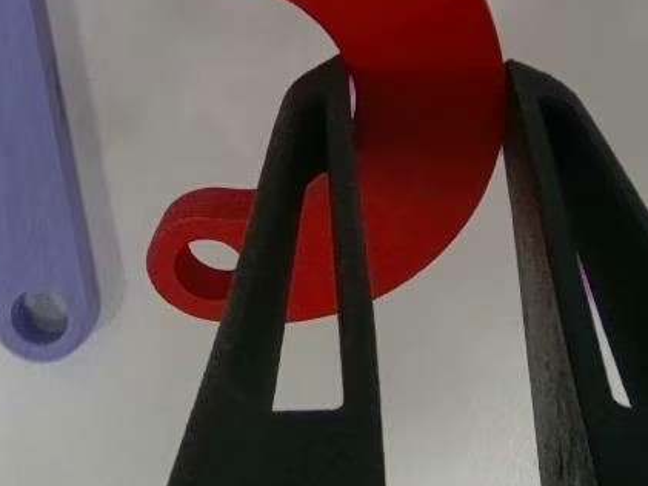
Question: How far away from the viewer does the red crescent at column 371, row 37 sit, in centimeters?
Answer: 11.9 centimetres

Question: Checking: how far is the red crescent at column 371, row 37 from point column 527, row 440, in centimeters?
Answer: 9.3 centimetres

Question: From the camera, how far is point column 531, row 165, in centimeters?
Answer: 10.5 centimetres

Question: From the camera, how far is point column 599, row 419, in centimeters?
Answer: 7.9 centimetres

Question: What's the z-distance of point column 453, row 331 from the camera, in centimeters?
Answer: 18.0 centimetres

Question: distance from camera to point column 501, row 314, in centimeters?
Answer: 17.8 centimetres

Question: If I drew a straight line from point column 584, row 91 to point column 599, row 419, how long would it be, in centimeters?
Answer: 10.2 centimetres

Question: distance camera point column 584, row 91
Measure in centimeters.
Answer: 16.9 centimetres

